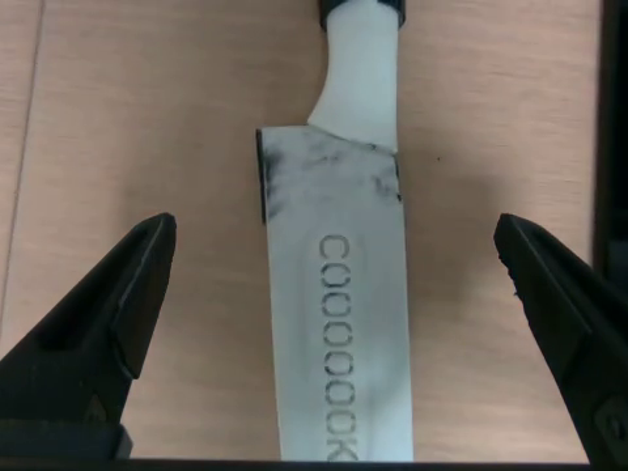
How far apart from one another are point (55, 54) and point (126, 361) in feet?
0.43

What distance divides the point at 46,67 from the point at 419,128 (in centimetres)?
14.1

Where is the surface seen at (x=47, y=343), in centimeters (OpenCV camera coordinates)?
(-4.9, 2.0, 7.7)

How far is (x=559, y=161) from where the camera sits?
16.1 cm

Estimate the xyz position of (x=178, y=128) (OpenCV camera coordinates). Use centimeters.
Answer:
(-5.0, -3.9, 15.7)

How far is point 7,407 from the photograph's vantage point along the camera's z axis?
65mm

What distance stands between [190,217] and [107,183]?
33 mm

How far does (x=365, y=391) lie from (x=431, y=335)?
3.2 centimetres

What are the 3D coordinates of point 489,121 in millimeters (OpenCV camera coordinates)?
(66, -43, 161)

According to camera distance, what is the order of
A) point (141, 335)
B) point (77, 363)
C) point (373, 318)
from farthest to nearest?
point (373, 318) → point (141, 335) → point (77, 363)

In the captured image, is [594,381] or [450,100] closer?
[594,381]

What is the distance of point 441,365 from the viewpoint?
0.499 feet

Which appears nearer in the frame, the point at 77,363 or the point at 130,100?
the point at 77,363

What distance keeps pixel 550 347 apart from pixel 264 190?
92mm

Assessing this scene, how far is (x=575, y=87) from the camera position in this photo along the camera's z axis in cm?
16.3

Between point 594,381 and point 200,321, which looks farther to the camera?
point 200,321

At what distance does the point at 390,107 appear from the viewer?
146 millimetres

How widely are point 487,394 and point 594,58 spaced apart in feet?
0.43

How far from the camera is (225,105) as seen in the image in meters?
0.16

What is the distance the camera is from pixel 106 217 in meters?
0.15

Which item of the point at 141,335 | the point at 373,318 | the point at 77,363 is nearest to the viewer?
the point at 77,363

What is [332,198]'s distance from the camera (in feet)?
0.46

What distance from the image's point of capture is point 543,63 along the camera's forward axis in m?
0.16
